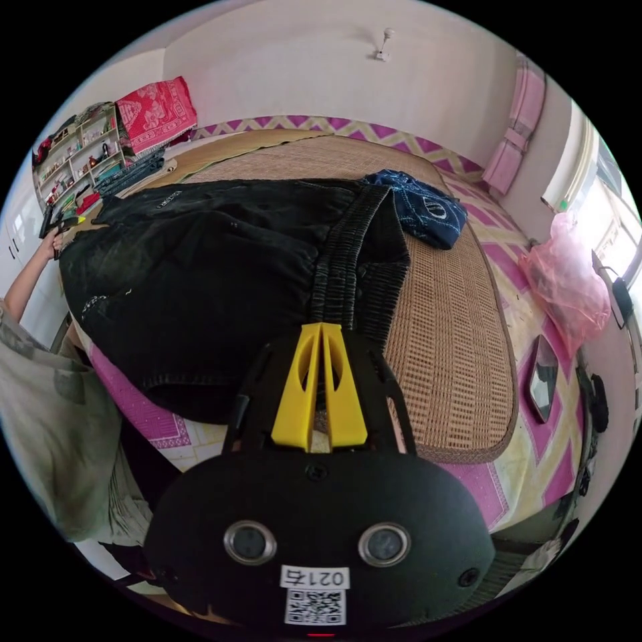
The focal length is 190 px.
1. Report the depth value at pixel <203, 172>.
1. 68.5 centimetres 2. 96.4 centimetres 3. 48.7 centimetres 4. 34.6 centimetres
3.
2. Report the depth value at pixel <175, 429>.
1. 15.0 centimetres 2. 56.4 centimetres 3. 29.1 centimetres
1.
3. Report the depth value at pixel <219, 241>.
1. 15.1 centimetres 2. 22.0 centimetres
2.
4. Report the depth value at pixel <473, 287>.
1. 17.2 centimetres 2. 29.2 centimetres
2.
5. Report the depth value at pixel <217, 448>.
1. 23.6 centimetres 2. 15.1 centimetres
2.
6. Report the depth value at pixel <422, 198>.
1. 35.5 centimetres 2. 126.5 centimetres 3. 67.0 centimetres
1.
